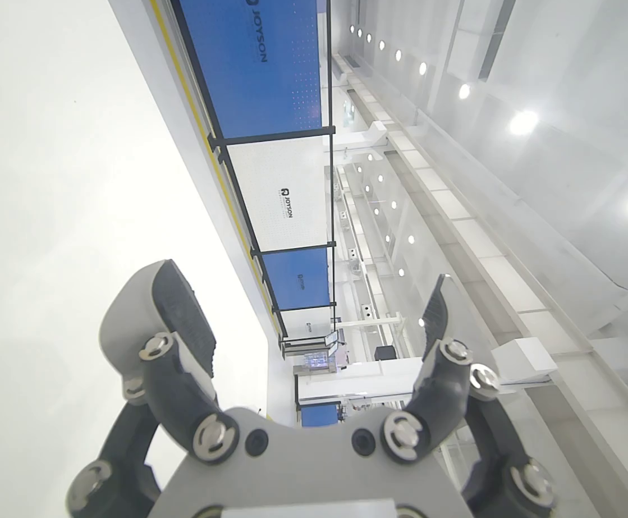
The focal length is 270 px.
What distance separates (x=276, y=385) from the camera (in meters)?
3.497

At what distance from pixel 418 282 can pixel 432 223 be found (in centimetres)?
136.2

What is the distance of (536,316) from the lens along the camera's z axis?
3609 mm

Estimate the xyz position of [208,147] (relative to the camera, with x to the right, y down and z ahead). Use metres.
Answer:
(-0.915, -0.966, 2.179)

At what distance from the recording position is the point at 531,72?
3.374 meters

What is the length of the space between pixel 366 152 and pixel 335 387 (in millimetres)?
5552

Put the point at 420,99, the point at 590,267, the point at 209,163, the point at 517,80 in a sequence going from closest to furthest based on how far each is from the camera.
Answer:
the point at 209,163
the point at 590,267
the point at 517,80
the point at 420,99

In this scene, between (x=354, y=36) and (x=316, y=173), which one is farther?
(x=354, y=36)

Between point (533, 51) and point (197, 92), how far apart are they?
4.265 meters

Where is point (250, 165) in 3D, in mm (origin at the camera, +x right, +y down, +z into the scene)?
(-577, -851, 2289)

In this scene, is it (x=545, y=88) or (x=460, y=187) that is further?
(x=460, y=187)

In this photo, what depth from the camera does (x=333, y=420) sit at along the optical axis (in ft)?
13.913

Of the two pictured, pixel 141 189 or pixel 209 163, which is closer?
pixel 141 189

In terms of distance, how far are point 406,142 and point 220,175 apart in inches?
208.76

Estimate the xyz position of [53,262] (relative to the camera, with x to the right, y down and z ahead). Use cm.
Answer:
(-21.5, 0.3, 20.4)

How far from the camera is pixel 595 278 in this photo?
312.8 cm

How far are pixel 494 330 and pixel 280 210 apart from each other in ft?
13.733

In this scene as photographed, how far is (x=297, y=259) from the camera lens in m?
3.045

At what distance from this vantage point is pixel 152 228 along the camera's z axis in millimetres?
342

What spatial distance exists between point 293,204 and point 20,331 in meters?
2.440

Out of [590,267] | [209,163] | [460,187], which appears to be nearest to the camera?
[209,163]

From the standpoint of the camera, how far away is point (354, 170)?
7.882 m

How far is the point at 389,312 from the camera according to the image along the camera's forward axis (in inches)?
255.62
